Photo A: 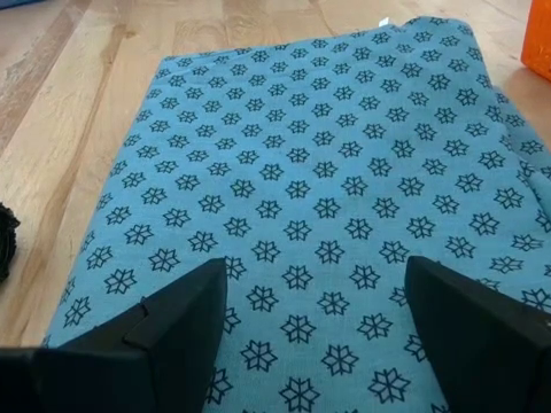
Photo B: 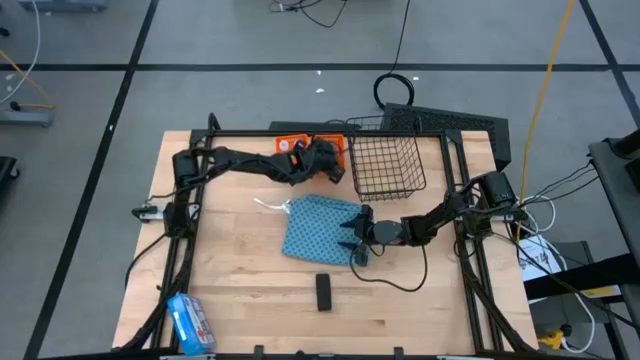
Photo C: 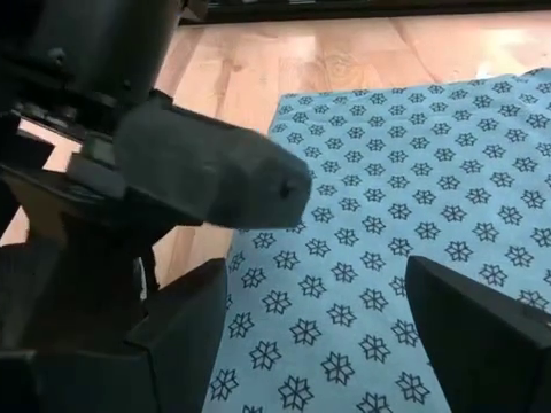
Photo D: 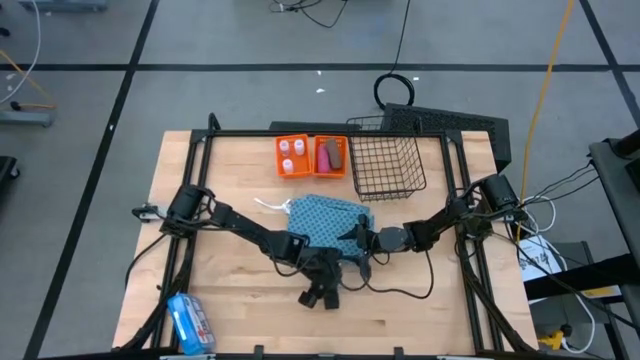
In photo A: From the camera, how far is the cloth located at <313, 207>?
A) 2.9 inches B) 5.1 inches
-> B
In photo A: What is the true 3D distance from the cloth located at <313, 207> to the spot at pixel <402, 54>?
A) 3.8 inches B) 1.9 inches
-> A
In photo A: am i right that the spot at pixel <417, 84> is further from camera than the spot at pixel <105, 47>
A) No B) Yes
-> A
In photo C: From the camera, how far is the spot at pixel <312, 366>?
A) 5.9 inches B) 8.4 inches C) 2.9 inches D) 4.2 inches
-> D
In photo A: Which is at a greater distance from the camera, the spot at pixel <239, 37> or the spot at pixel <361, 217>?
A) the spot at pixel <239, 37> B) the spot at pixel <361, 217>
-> A
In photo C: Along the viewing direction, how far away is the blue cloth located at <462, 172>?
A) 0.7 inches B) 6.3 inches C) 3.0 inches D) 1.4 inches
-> B
